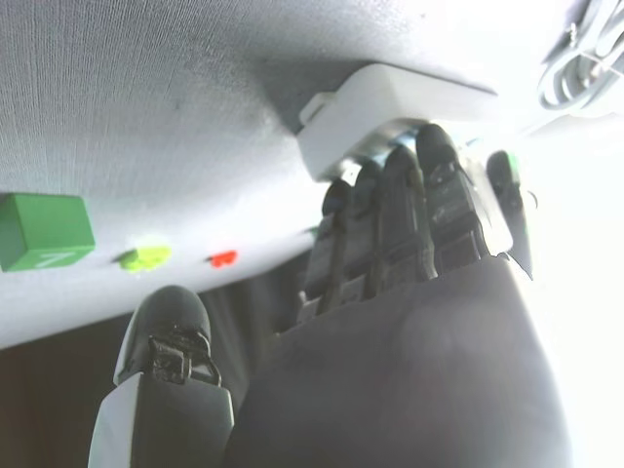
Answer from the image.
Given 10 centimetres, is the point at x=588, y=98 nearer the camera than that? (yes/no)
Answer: no
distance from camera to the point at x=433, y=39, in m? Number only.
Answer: 0.178
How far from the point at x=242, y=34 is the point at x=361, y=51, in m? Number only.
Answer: 0.067
